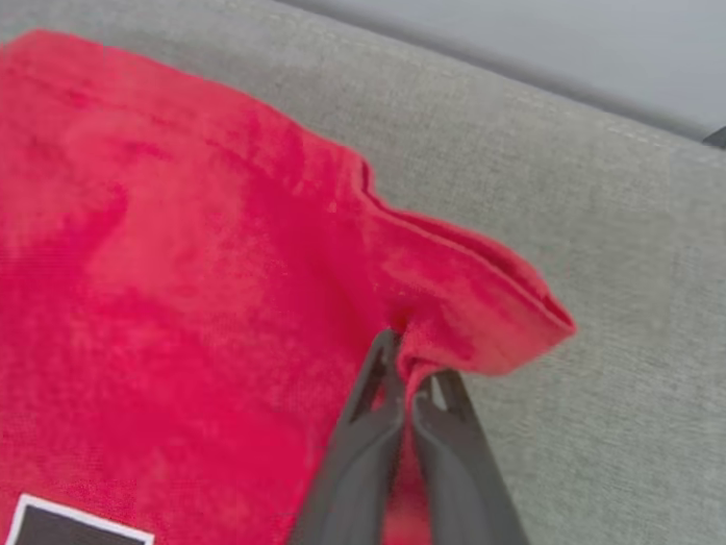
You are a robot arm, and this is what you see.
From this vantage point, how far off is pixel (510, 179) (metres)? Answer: I'd estimate 0.197 m.
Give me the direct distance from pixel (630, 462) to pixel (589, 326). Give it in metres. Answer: ~0.051 m
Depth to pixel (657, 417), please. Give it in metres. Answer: Approximately 0.185 m.
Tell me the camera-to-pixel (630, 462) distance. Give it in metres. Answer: Looks like 0.182 m.
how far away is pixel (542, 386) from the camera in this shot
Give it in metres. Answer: Roughly 0.184 m from the viewpoint.
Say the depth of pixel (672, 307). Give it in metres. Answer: Maybe 0.192 m.
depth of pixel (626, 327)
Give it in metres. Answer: That's 0.190 m.
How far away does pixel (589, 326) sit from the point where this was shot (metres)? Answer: Somewhere near 0.189 m.
